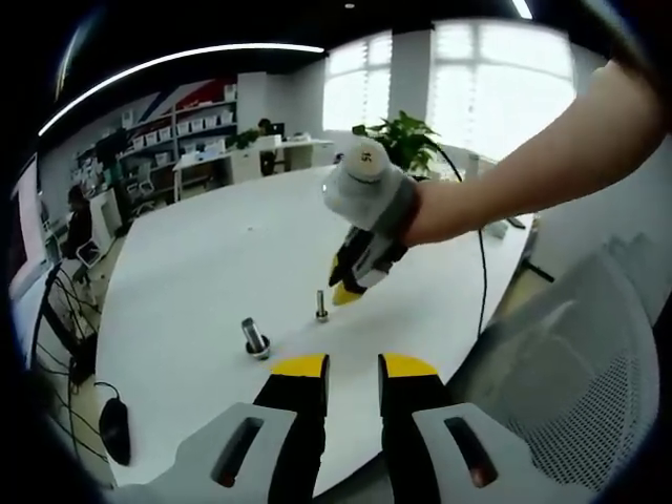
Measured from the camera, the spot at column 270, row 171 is 362.3 centimetres away.
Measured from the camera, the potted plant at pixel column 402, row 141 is 84.9 centimetres away.
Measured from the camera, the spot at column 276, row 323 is 32.2 centimetres away.
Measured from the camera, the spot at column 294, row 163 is 358.9 centimetres away.
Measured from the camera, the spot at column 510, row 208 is 16.0 centimetres away.
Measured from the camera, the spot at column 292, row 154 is 358.0 centimetres away.
